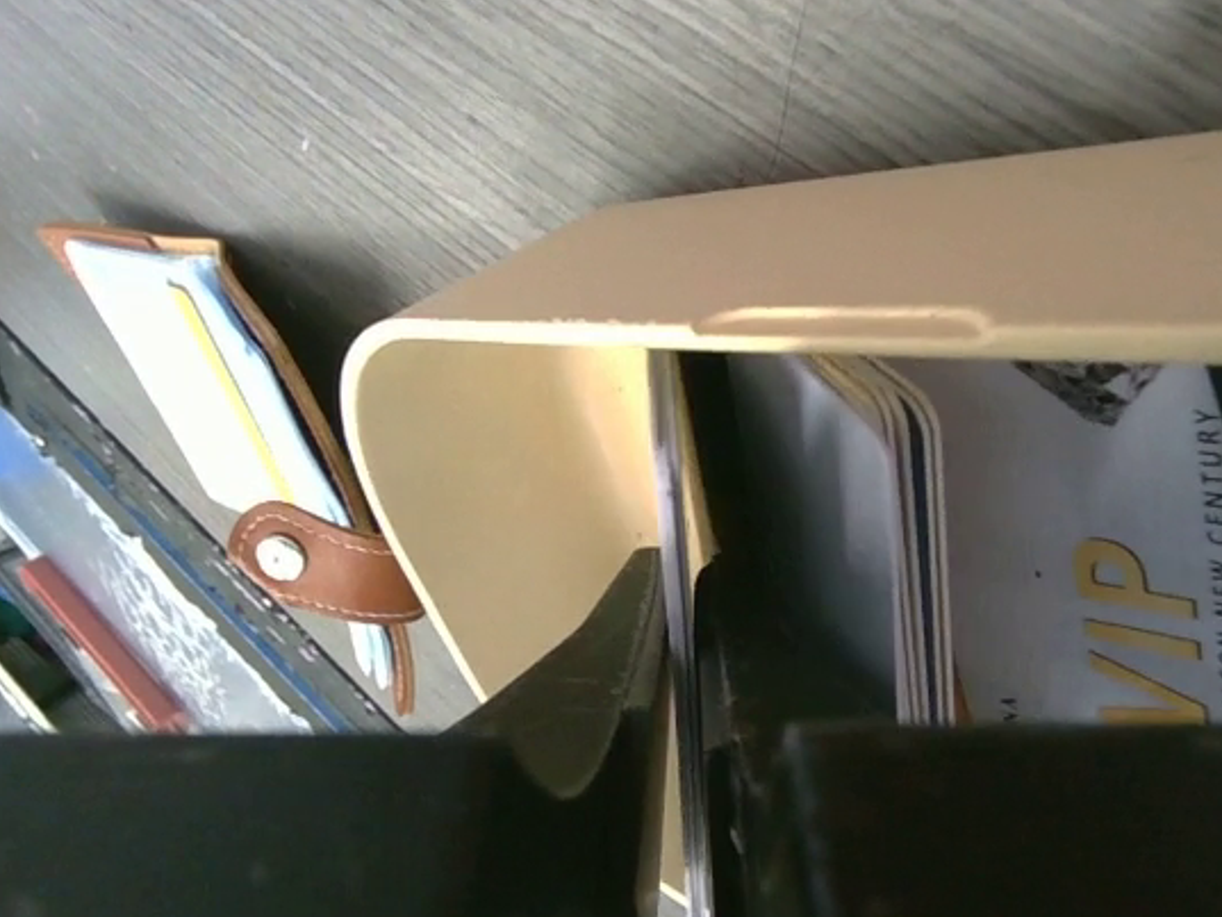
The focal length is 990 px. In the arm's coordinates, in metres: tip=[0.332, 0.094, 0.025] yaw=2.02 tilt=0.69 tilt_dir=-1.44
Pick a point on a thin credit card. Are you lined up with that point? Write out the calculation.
Thin credit card: at (676, 467)
Spot straight below the gripper: (750, 509)
Error right in the image ≈ 0.012 m, ignoring height (the point only appears left of the landing spot because of the viewpoint)
Error up in the image ≈ 0.037 m
Image right, in the arm's axes = (cos(yaw), sin(yaw)) = (cos(2.02), sin(2.02)) = (-0.434, 0.901)
Image up, in the arm's axes = (-sin(yaw), cos(yaw)) = (-0.901, -0.434)
Move = error right · image right + error up · image up = 0.012 · (-0.434, 0.901) + 0.037 · (-0.901, -0.434) = (-0.039, -0.005) m
New position = tip + move = (0.332, 0.094) + (-0.039, -0.005) = (0.293, 0.089) m
Length of the move = √((-0.039)² + (-0.005)²) = 0.039 m
Lined up (within 0.02 m)? 0.039 ≥ 0.02, so no
